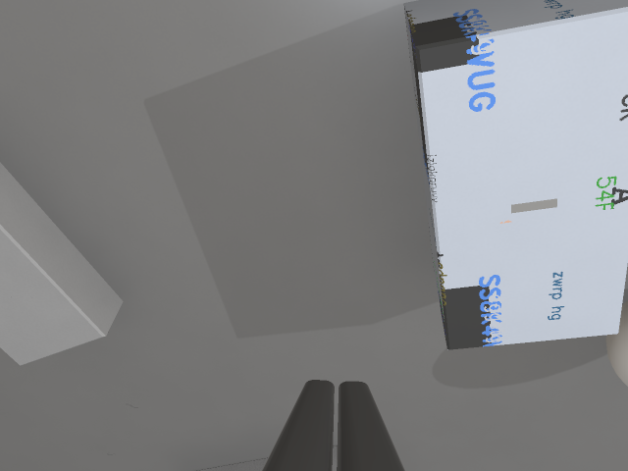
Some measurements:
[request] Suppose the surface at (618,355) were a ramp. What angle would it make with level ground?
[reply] Approximately 77 deg
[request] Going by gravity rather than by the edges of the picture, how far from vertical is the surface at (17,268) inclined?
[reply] Approximately 90 deg
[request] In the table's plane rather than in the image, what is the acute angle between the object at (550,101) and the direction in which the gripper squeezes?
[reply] Approximately 79 deg
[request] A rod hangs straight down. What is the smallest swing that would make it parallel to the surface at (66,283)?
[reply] Approximately 0 deg
